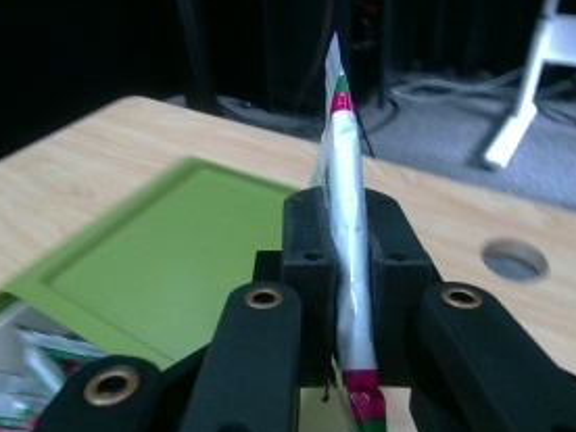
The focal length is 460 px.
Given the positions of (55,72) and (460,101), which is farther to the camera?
(460,101)

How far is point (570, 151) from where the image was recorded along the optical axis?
5.018 feet

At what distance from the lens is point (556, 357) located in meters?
0.29

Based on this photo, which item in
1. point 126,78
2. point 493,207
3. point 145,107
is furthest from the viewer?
point 126,78

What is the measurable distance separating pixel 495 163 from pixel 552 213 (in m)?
1.18

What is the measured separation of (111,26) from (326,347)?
1312mm

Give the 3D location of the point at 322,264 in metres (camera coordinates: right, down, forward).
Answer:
(0.006, 0.008, 0.078)

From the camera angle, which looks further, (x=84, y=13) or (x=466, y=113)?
(x=466, y=113)

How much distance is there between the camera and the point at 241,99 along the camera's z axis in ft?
5.57

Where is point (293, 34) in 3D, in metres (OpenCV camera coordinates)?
(0.018, -0.612, 1.515)

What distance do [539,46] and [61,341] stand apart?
5.811 ft

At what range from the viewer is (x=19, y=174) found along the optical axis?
0.53m

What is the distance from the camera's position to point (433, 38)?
2.08m

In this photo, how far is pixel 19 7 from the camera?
3.074 feet

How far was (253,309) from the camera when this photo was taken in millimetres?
69

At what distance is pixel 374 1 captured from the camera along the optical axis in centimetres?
157.7

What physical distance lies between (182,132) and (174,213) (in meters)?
0.37

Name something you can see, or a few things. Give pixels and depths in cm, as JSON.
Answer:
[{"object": "silver packet", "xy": [347, 218], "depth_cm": 9.0}]
